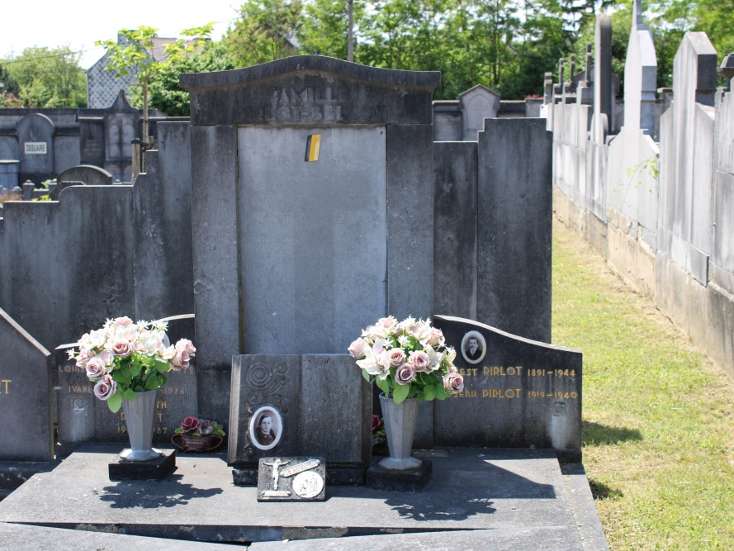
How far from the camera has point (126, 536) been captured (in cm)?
530

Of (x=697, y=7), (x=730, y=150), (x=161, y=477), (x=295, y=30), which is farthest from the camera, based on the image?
(x=295, y=30)

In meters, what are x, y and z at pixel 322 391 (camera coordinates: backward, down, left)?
(-6.20, 0.73, 0.28)

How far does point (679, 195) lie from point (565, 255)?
5.67 m

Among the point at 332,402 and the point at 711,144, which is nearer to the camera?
the point at 332,402

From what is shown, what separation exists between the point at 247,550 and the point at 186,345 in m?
1.53

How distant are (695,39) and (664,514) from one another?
7.41 m

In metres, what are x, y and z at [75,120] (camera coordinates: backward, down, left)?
(-36.09, -5.63, 10.58)

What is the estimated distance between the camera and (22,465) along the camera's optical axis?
259 inches

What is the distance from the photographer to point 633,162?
50.4 feet

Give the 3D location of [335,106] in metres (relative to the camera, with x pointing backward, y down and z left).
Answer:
(-6.57, -1.11, 0.21)

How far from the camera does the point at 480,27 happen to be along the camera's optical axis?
153 ft

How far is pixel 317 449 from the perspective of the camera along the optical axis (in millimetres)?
6077

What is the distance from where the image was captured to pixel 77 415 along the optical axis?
22.2 feet

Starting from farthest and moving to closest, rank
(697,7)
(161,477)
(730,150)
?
(697,7) > (730,150) > (161,477)

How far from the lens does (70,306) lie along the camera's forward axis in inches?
355

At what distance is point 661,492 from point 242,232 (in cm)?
325

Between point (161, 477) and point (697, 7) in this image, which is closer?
point (161, 477)

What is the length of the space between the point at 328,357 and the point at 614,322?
21.9 ft

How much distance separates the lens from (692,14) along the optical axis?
4023 centimetres

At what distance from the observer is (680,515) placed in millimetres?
6025

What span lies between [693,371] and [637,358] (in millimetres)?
684

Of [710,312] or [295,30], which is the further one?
[295,30]
